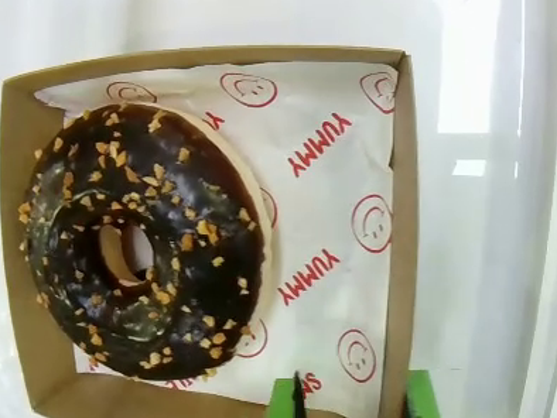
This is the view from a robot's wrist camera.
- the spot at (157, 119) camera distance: 14.6 cm
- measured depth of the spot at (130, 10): 17.7 cm
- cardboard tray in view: True
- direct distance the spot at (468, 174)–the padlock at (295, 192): Not in frame
